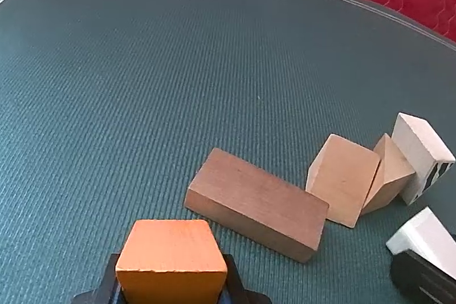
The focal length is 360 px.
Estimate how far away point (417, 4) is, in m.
0.39
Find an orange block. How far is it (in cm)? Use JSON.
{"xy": [171, 267], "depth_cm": 9.2}
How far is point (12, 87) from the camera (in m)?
0.19
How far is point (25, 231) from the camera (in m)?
0.14
